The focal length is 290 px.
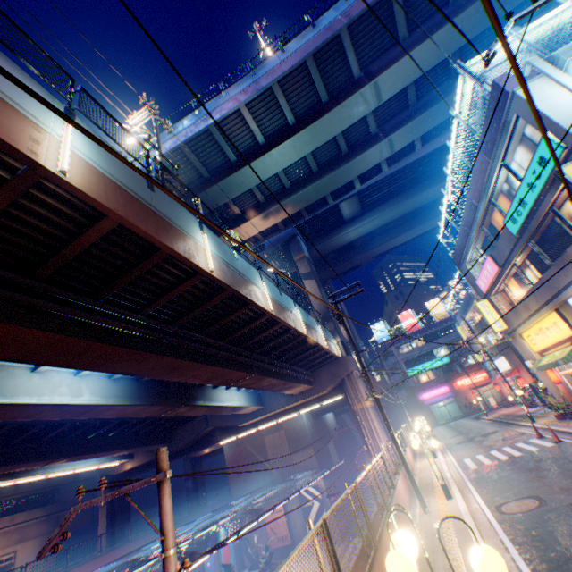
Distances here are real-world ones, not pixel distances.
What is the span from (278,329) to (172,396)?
8.06 m

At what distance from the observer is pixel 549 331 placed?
15.9 m

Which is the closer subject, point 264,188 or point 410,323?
point 264,188

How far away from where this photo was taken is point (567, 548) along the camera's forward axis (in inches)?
241

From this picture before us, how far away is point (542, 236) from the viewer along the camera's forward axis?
44.6 ft

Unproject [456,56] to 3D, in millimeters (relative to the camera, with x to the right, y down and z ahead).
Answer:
(12902, -17371, 21672)

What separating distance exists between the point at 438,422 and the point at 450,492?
4802 centimetres

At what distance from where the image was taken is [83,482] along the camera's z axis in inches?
1591

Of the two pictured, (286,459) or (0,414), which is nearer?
(0,414)

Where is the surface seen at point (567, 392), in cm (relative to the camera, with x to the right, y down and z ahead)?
(1718, 653, 1748)

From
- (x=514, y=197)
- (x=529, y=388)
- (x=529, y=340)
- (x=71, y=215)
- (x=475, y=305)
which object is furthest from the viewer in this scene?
(x=529, y=388)

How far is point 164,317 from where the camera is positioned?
1207cm

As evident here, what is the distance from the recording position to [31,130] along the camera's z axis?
228 inches

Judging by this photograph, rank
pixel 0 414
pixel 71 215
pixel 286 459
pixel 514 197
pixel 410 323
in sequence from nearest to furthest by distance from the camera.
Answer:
pixel 71 215 < pixel 0 414 < pixel 514 197 < pixel 286 459 < pixel 410 323

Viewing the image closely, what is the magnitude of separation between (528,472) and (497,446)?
25.0 ft

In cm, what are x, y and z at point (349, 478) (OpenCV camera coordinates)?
(929, 2799, 4156)

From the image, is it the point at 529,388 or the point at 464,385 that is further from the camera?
the point at 464,385

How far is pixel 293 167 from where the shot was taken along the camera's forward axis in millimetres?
26172

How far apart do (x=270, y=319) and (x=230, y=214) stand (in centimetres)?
1648

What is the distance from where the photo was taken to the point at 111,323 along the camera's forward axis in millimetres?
9234

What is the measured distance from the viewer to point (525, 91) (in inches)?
88.7

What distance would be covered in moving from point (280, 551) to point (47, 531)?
28.6 metres

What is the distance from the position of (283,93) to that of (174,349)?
758 inches
